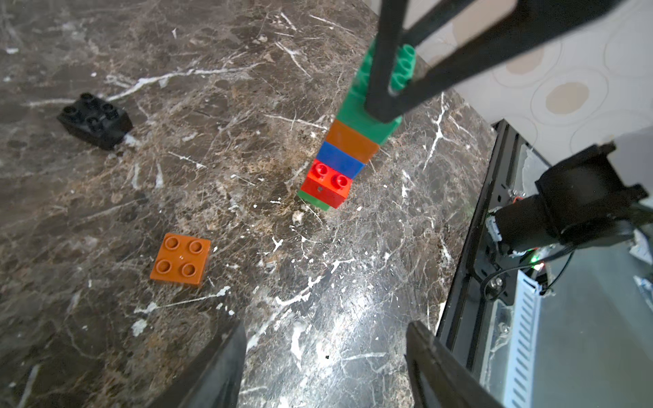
> To point my fingers straight at the black brick at (95, 120), up or down in my image?
a. up
b. down
a. up
> Is the orange square brick at (180, 259) right of the gripper or left of it?
a. left
b. right
a. left
> Left or right: which way must the jaws travel to line up with the black brick at (95, 120)?
a. right
b. left
b. left
> What is the depth gap between the gripper fingertips and the black brick at (95, 120), along the approach direction only?
a. 43cm
b. 24cm
c. 7cm
d. 13cm
d. 13cm
> Compute the distance along the gripper's forward axis from the finger tips to the orange square brick at (180, 259).
a. 4cm
b. 12cm
c. 7cm
d. 3cm
c. 7cm
